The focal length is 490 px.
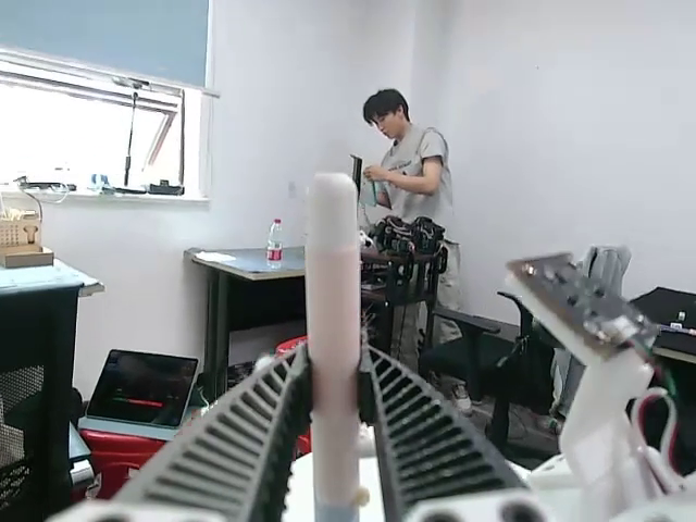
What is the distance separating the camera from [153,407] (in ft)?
5.279

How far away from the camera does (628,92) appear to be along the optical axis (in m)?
2.341

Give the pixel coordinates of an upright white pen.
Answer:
(334,283)

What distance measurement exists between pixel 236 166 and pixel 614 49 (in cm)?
196.1

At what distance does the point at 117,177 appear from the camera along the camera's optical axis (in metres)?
2.315

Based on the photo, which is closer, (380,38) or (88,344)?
(88,344)

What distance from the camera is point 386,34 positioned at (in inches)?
123.84

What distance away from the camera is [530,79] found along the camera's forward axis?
2.652 m

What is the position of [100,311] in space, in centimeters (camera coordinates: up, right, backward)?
(-22.5, -113.6, -226.7)

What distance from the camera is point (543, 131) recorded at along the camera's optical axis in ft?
8.584

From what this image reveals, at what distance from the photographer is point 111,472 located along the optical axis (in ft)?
4.569

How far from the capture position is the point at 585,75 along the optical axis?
2.466m

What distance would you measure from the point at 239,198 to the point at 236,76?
0.624 metres

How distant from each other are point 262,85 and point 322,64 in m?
0.445

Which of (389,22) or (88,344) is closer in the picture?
(88,344)

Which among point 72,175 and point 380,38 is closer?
point 72,175

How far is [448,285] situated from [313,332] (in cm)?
252.0

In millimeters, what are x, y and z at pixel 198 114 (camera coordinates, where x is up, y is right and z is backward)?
(730, -738, -2434)
